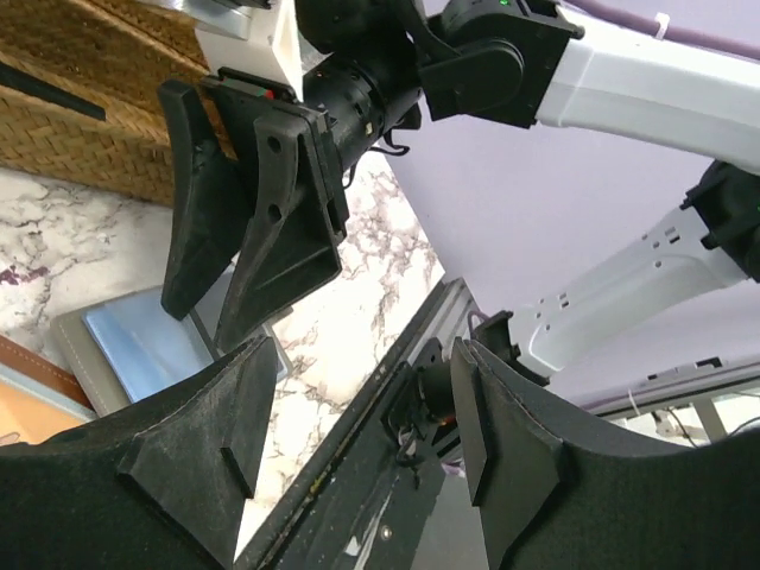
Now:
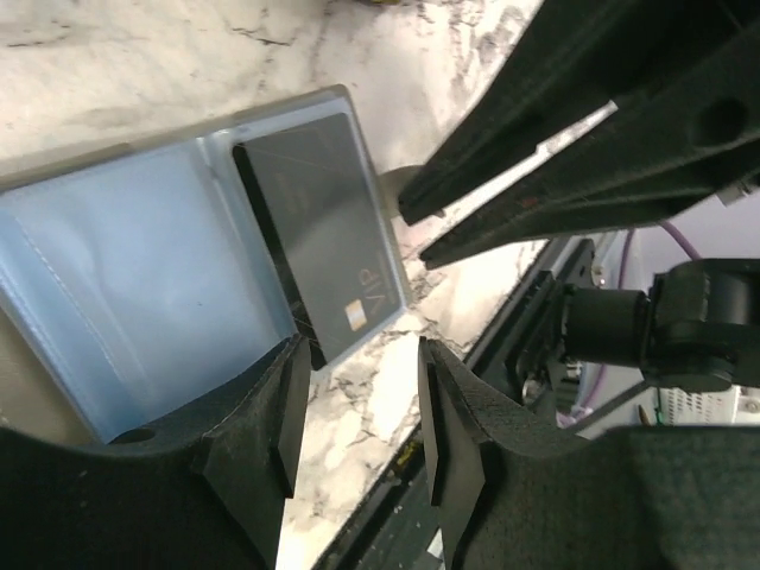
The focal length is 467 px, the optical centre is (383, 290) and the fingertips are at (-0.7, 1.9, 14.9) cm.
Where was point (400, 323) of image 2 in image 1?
[289, 386]
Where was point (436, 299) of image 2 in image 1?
[313, 373]
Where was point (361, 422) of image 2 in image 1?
[273, 444]
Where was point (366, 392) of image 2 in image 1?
[273, 426]
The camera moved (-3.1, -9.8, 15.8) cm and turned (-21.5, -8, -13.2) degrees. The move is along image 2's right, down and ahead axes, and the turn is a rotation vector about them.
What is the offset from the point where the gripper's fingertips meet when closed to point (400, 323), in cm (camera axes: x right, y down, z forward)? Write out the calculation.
Match in image 1: (289, 386)
Lens distortion: small
Without the rotation = (289, 386) rotated by (21.5, 8, 13.2) degrees = (357, 194)
Shift in y = 194 − 323 = -129 px
Pixels from centre = 194 − 290 = -96 px
Depth = (focal length × move down − pixels from centre × move ahead) / shift = (467 × (-9.8) − (-96) × 15.8) / (-129) = (-4576.6 − (-1516.8)) / (-129) = -3059.8 / (-129) = 23.7 cm
Right of the camera = (x − centre x) × depth / focal length = (400 − 383) × 23.7 / 467 = 0.9 cm
Down from the camera = (y − centre y) × depth / focal length = (323 − 290) × 23.7 / 467 = 1.7 cm
From the fingertips = (right, down, depth) − fingertips = (0.9, 1.7, 23.7) − (-0.7, 1.9, 14.9) = (1.6, -0.2, 8.8) cm
Would the fingertips close on that exact spot? no
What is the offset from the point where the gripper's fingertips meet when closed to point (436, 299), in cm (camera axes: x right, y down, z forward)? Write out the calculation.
Match in image 1: (313, 373)
Lens distortion: small
Without the rotation = (313, 373) rotated by (21.5, 8, 13.2) degrees = (382, 186)
Shift in y = 186 − 299 = -113 px
Pixels from centre = 186 − 290 = -104 px
Depth = (focal length × move down − pixels from centre × move ahead) / shift = (467 × (-9.8) − (-104) × 15.8) / (-113) = (-4576.6 − (-1643.2)) / (-113) = -2933.4 / (-113) = 26.0 cm
Right of the camera = (x − centre x) × depth / focal length = (436 − 383) × 26.0 / 467 = 3.0 cm
Down from the camera = (y − centre y) × depth / focal length = (299 − 290) × 26.0 / 467 = 0.5 cm
From the fingertips = (right, down, depth) − fingertips = (3.0, 0.5, 26.0) − (-0.7, 1.9, 14.9) = (3.7, -1.4, 11.1) cm
Would the fingertips close on that exact spot? no
